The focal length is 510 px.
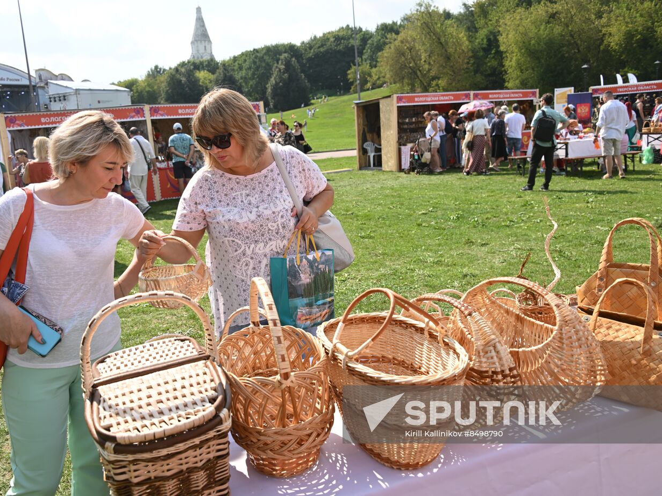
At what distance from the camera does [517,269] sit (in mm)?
5752

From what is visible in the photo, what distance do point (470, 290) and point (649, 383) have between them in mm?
658

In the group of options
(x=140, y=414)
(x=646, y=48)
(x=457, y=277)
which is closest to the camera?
(x=140, y=414)

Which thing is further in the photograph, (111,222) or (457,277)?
(457,277)

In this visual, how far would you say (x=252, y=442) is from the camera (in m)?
1.36

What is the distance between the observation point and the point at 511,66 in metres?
54.8

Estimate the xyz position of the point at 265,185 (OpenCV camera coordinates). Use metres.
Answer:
(-0.29, -0.28, 2.26)

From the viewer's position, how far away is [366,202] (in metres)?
10.8

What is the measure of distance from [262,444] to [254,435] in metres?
0.03

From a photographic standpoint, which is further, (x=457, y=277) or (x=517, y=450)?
(x=457, y=277)

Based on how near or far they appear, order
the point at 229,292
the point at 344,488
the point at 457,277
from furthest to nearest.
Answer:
the point at 457,277
the point at 229,292
the point at 344,488

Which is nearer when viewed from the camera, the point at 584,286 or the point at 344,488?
the point at 344,488

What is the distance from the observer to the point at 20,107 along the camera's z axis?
1677 inches

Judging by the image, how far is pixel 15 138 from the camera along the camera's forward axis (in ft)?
48.6

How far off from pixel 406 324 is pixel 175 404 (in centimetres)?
84

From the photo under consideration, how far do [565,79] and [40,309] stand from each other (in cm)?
5885

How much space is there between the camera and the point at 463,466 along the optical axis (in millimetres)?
1500

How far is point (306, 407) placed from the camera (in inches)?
54.7

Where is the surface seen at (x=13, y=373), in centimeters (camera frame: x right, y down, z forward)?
(-107, 42, 169)

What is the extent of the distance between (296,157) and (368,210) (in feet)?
24.4

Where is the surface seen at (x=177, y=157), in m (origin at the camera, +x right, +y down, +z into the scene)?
(-3.82, -2.25, 12.67)

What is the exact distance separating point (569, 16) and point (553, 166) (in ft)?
154

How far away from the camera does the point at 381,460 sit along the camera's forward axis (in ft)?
4.82
